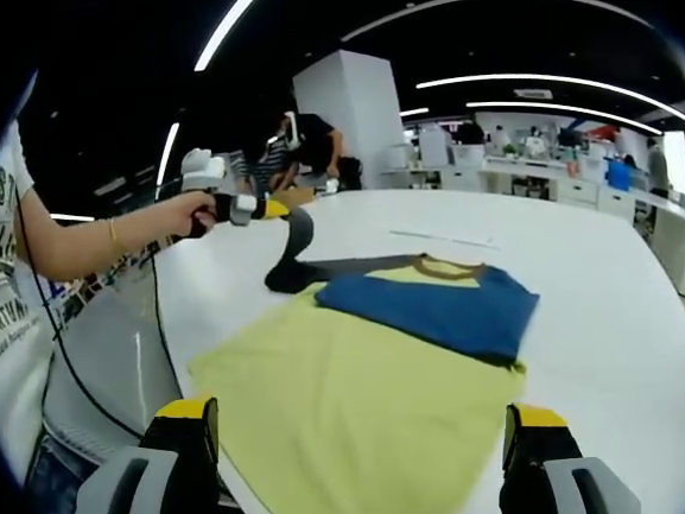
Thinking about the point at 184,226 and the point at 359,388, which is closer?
the point at 359,388

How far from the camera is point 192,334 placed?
0.384 m

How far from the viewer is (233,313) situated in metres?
0.418

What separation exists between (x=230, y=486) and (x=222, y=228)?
4.664 feet

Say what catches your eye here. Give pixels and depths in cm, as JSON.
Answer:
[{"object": "garment", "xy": [368, 374], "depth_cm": 23.4}]

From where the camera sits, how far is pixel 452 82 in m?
3.986

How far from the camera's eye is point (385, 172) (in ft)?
9.779

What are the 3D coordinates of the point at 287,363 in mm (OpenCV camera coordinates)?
(-66, 124, 273)

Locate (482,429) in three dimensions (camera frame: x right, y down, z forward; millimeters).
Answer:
(112, 136, 144)

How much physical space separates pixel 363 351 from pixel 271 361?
0.116 m

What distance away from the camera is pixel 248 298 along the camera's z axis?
461 mm

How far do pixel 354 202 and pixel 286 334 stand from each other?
91.9 centimetres

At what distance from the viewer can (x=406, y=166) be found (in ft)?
8.928

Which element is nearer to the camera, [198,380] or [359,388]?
[359,388]

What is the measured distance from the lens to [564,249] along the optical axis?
37.9 cm

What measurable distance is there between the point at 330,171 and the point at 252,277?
1294 millimetres

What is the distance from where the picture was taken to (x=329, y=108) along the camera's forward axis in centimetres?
292.6

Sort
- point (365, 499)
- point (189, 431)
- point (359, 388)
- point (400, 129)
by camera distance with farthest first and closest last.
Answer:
point (400, 129), point (359, 388), point (365, 499), point (189, 431)
